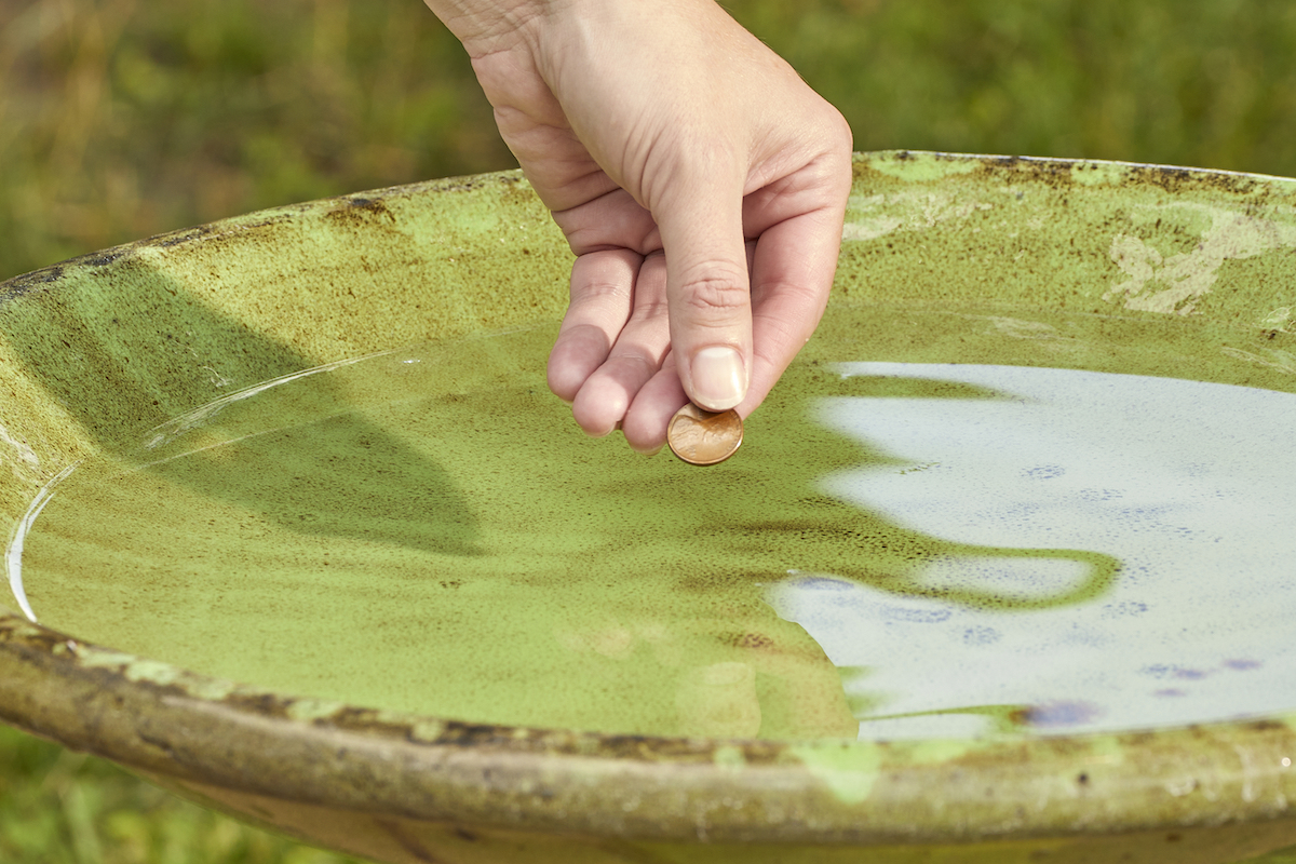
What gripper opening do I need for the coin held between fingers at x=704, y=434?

1.9 cm

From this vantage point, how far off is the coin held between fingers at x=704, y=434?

51.3 cm

